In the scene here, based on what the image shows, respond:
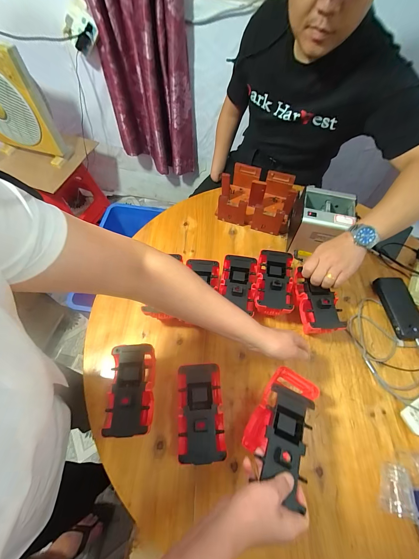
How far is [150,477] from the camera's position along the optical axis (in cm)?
45.5

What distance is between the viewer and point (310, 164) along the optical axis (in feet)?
2.70

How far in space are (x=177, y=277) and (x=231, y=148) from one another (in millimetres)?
909

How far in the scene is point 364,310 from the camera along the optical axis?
61.2 cm

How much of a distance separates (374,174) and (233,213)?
3.130 feet

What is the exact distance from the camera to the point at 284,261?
1.883 feet

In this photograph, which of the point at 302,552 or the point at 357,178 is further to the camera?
the point at 357,178

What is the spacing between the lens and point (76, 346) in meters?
1.33

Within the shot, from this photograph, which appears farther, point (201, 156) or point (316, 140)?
point (201, 156)

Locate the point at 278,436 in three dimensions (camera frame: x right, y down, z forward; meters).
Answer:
(0.100, 0.227, 0.356)

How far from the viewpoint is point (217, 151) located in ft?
3.47

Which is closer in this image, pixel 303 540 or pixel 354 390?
pixel 303 540

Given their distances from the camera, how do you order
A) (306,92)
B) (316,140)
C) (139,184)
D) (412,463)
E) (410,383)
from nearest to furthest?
(412,463) → (410,383) → (306,92) → (316,140) → (139,184)

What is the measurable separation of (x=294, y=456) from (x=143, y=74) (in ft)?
4.60

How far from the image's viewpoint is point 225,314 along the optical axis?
0.36 m

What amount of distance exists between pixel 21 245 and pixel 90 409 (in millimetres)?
440

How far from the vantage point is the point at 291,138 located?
73.6cm

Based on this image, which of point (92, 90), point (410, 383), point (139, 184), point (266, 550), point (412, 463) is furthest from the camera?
point (139, 184)

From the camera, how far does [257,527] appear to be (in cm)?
26.2

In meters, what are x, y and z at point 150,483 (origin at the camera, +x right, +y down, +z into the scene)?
(-0.109, 0.373, 0.450)

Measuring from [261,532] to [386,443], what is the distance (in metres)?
0.36

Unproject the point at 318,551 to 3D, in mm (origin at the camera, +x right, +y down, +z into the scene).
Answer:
(179, 448, 405)

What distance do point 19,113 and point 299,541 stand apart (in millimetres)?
1599
